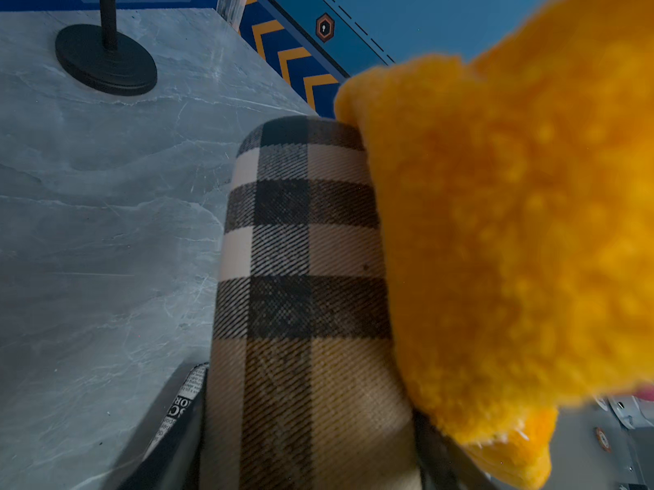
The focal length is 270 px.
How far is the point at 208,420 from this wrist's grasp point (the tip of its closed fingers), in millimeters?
36

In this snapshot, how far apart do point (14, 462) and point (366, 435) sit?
269mm

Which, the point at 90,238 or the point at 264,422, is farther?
the point at 90,238

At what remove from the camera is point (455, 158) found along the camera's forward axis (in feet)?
0.194

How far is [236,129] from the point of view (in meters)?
0.441

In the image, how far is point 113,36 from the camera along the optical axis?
343 mm

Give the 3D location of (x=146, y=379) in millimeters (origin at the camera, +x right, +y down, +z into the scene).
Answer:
(-162, 112, 237)

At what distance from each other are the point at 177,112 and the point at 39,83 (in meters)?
0.149

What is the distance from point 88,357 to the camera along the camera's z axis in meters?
0.222

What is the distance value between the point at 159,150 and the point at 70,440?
29.6 cm

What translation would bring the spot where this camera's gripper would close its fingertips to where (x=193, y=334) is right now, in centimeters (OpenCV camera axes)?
(-13.1, 3.7, 17.8)

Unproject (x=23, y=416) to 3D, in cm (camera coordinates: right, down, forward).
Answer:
(-22.2, 11.8, 18.8)

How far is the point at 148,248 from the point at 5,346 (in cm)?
12.6

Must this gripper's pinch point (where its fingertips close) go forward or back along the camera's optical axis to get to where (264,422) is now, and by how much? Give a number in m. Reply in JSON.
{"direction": "back", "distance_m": 0.032}

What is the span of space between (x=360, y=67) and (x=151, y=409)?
0.663 meters

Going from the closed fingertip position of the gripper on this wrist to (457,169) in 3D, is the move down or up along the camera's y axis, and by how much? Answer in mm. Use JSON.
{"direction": "up", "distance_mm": 64}

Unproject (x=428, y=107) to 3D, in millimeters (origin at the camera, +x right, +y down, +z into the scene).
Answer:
(24, -30, 66)

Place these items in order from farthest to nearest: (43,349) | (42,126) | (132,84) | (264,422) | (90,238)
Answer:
1. (132,84)
2. (42,126)
3. (90,238)
4. (43,349)
5. (264,422)

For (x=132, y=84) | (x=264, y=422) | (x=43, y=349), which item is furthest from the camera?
(x=132, y=84)

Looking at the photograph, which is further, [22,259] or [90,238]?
[90,238]

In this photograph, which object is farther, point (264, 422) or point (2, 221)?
point (2, 221)

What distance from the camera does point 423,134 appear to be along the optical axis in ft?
0.216

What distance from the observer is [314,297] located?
0.074m

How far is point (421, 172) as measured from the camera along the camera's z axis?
0.218 ft

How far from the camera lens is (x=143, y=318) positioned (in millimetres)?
256

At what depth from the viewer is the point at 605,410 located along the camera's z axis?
2.268ft

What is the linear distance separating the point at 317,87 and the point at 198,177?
17.24 inches
